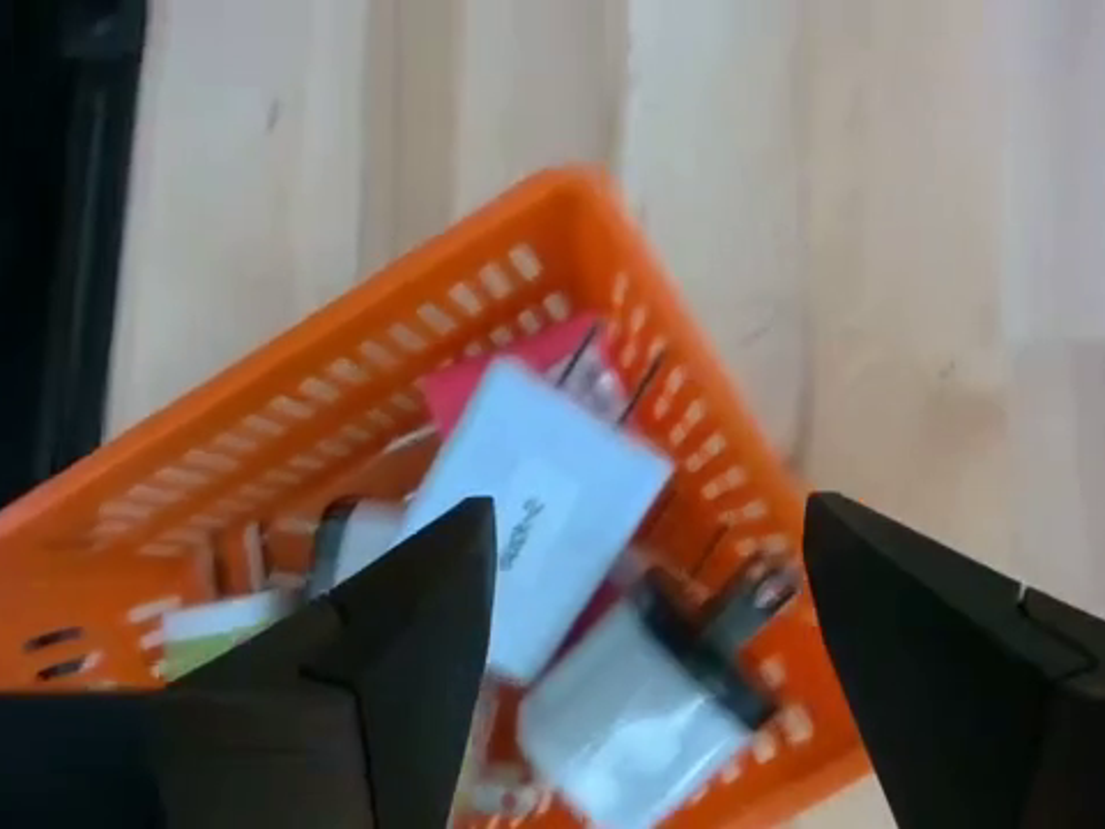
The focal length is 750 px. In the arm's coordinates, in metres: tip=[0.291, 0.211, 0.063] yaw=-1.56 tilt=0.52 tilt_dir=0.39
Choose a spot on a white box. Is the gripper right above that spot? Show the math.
White box: at (532, 519)
Going straight down, the gripper lands at: (706, 522)
Error right in the image: about -0.027 m
Error up in the image: about 0.001 m
Image right, in the arm's axes = (cos(yaw), sin(yaw)) = (cos(-1.56), sin(-1.56)) = (0.011, -1.000)
Image up, in the arm's axes = (-sin(yaw), cos(yaw)) = (1.000, 0.011)
Move = error right * image right + error up * image up = -0.027 * (0.011, -1.000) + 0.001 * (1.000, 0.011) = (0.001, 0.027) m
New position = tip + move = (0.291, 0.211) + (0.001, 0.027) = (0.292, 0.238) m
Distance to move = sqrt(0.001^2 + 0.027^2) = 0.027 m
Lined up (within 0.02 m)? 0.027 >= 0.02, so no
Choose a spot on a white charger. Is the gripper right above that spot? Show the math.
White charger: at (636, 689)
Going straight down, the gripper lands at: (706, 522)
Error right in the image: about -0.007 m
Error up in the image: about -0.027 m
Image right, in the arm's axes = (cos(yaw), sin(yaw)) = (cos(-1.56), sin(-1.56)) = (0.011, -1.000)
Image up, in the arm's axes = (-sin(yaw), cos(yaw)) = (1.000, 0.011)
Move = error right * image right + error up * image up = -0.007 * (0.011, -1.000) + (-0.027) * (1.000, 0.011) = (-0.027, 0.007) m
New position = tip + move = (0.291, 0.211) + (-0.027, 0.007) = (0.264, 0.218) m
Distance to move = sqrt((-0.027)^2 + 0.007^2) = 0.028 m
Lined up (within 0.02 m)? 0.028 >= 0.02, so no
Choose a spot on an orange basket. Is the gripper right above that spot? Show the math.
Orange basket: at (139, 498)
Going straight down, the gripper lands at: (706, 522)
Error right in the image: about -0.115 m
Error up in the image: about 0.005 m
Image right, in the arm's axes = (cos(yaw), sin(yaw)) = (cos(-1.56), sin(-1.56)) = (0.011, -1.000)
Image up, in the arm's axes = (-sin(yaw), cos(yaw)) = (1.000, 0.011)
Move = error right * image right + error up * image up = -0.115 * (0.011, -1.000) + 0.005 * (1.000, 0.011) = (0.004, 0.115) m
New position = tip + move = (0.291, 0.211) + (0.004, 0.115) = (0.295, 0.326) m
Distance to move = sqrt(0.004^2 + 0.115^2) = 0.115 m
Lined up (within 0.02 m)? 0.115 >= 0.02, so no
